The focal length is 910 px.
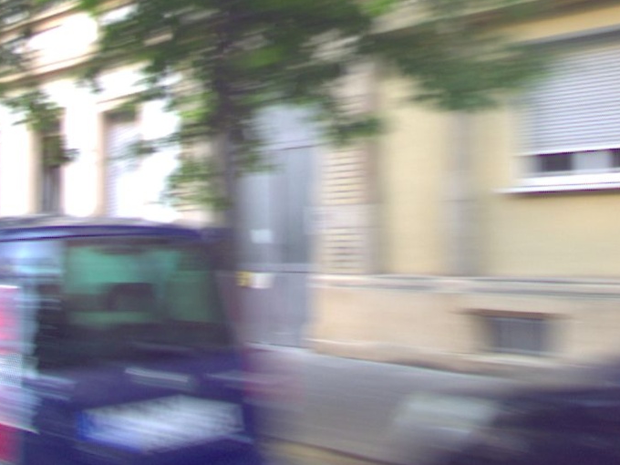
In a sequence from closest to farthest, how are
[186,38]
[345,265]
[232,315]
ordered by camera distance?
1. [232,315]
2. [186,38]
3. [345,265]

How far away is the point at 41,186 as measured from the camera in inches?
613

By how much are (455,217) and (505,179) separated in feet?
2.06

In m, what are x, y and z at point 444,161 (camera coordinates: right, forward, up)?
(1.43, 9.52, 0.72)

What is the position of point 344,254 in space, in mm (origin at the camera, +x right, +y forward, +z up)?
(405, 10278, -243)

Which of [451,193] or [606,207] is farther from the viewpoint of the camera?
[451,193]

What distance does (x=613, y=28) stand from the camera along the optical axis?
8272 millimetres

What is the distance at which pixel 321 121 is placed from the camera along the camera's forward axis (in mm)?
8603

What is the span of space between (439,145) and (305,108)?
1.76 meters

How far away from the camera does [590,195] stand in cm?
837

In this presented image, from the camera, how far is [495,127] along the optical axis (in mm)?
9097

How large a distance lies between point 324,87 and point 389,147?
2.16 metres

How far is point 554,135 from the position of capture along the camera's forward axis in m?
8.80

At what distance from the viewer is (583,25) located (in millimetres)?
8436

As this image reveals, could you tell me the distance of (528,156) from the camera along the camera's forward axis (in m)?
9.01

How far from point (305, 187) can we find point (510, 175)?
2914 millimetres

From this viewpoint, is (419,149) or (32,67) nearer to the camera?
(32,67)

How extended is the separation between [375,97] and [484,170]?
1.66 m

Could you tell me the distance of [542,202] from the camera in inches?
344

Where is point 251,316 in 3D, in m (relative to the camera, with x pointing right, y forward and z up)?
(-0.24, 3.82, -0.34)

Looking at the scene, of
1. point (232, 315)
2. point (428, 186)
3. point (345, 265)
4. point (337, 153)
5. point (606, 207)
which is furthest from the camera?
point (345, 265)

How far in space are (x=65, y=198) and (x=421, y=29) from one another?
10535 mm
